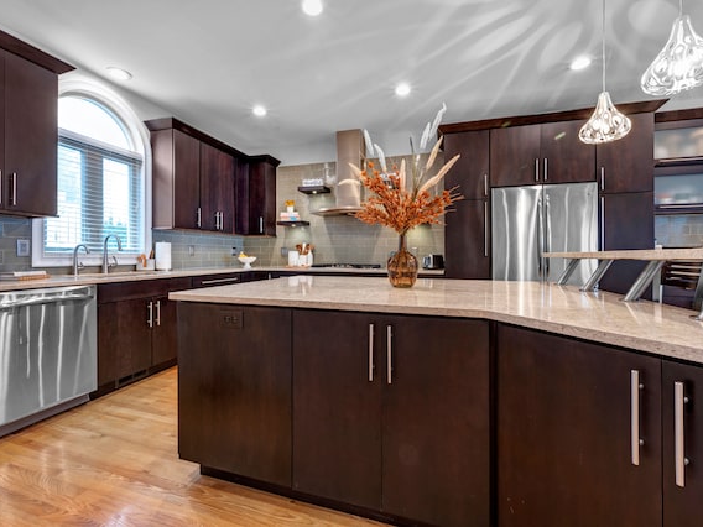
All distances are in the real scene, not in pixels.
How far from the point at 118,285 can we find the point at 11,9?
194cm

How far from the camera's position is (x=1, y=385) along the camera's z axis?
2.03 metres

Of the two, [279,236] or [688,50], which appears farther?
[279,236]

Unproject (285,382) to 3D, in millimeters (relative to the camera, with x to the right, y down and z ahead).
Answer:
(-283, 505, 1524)

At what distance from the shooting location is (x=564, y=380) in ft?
3.47

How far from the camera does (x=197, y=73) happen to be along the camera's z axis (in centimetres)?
318

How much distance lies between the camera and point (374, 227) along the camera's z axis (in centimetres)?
503

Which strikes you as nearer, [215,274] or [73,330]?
[73,330]

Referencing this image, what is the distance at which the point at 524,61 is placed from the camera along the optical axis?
305 cm

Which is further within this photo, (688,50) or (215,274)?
(215,274)

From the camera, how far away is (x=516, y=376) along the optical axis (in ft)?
3.96

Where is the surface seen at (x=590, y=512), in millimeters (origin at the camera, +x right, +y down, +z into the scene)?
(641, 671, 1000)

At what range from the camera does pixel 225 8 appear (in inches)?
92.3

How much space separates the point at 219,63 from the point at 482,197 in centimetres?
283

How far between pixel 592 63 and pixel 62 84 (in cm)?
434

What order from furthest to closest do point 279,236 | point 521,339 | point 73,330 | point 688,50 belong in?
point 279,236 > point 73,330 > point 688,50 > point 521,339

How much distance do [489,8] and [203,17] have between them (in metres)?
1.90

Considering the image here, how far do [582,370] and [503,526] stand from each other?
664mm

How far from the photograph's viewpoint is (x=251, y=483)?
1666 mm

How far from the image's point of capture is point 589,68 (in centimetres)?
319

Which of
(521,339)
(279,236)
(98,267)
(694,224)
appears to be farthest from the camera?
(279,236)

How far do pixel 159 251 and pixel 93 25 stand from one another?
6.56 feet

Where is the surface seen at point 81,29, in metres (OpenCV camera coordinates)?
(-1.92, -1.66, 2.51)
